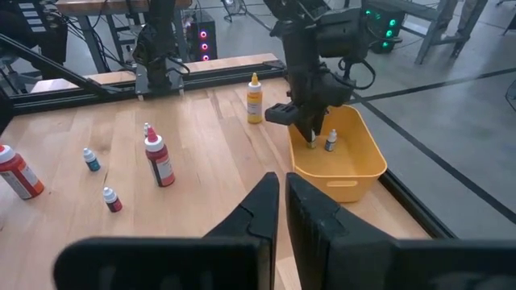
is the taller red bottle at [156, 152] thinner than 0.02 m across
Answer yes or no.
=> No.
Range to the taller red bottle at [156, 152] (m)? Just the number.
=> 0.422
